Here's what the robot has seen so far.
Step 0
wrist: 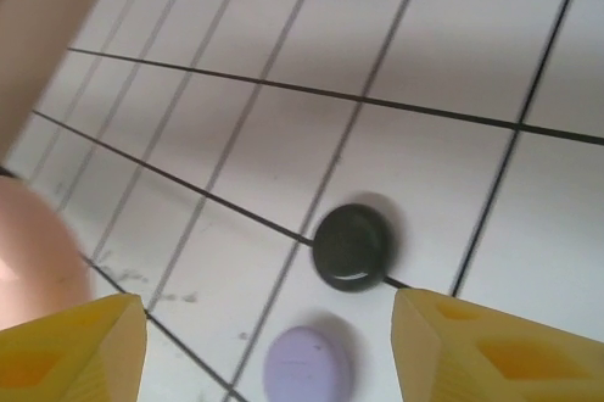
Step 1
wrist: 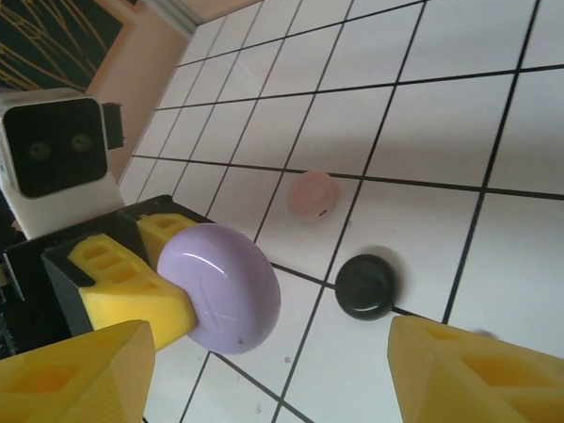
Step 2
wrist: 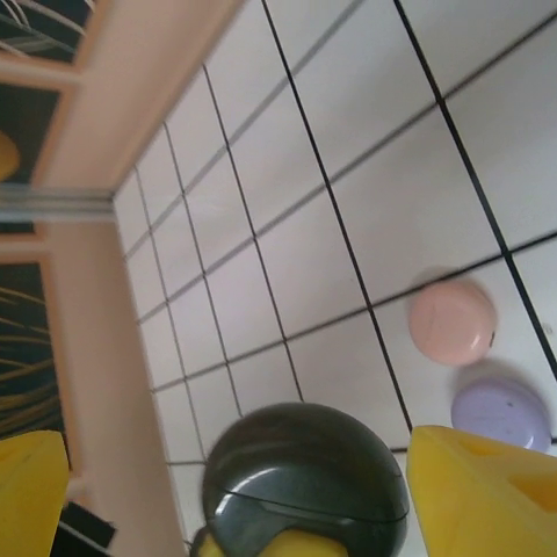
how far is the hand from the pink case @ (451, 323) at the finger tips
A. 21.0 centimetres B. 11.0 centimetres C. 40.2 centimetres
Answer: A
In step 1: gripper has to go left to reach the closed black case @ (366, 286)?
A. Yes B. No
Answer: B
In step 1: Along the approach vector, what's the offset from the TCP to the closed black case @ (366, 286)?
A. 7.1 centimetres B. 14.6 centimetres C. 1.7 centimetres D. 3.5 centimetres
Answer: B
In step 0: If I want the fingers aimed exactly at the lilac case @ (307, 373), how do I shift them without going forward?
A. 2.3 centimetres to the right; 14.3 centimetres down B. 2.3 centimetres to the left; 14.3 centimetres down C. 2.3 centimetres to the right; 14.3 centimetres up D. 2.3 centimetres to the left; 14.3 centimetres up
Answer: A
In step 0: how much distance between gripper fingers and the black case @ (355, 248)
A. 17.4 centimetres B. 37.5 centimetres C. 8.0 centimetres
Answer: A
